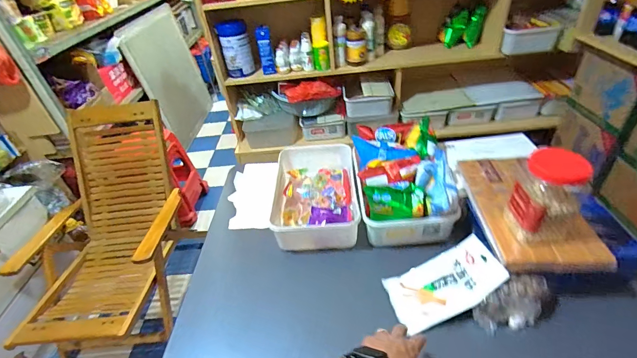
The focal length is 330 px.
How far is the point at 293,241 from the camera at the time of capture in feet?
2.671

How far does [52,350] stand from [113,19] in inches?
75.21

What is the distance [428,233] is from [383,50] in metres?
1.043

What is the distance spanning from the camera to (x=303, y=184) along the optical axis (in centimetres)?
97.2

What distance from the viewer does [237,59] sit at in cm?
145.0

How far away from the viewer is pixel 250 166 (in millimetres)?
1145

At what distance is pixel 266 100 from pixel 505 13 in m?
1.082

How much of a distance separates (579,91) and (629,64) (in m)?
0.209

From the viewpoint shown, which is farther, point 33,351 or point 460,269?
point 33,351

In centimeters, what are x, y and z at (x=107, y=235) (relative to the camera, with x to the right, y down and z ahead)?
(-101.0, 26.9, 157.7)

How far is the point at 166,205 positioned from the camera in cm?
147.9

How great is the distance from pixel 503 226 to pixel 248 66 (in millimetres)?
1217

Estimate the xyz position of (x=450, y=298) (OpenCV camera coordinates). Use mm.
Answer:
(263, 238, 655)

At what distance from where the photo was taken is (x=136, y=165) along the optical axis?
6.094 ft

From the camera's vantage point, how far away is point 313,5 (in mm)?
1392

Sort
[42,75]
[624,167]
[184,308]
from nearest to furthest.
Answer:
[184,308]
[624,167]
[42,75]

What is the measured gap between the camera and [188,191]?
2013 millimetres

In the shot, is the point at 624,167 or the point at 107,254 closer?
the point at 624,167

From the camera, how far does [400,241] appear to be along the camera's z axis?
807 millimetres

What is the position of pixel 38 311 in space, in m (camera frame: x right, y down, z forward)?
(-1.125, 0.533, 1.327)

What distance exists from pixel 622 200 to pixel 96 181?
233.3 cm

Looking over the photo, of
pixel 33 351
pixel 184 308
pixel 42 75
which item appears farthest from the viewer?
pixel 42 75

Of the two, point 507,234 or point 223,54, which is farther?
point 223,54
